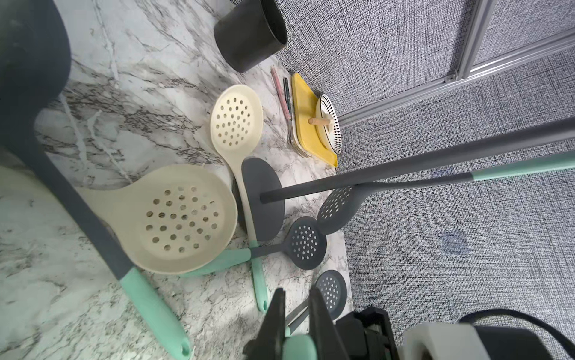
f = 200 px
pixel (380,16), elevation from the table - 9.5 inches
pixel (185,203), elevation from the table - 0.8 inches
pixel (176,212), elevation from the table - 0.7 inches
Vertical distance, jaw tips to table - 6.6 inches
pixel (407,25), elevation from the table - 11.7 inches
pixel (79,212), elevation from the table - 0.7 inches
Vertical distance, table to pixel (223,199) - 1.8 inches
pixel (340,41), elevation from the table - 5.5 inches
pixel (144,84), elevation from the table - 0.0 inches
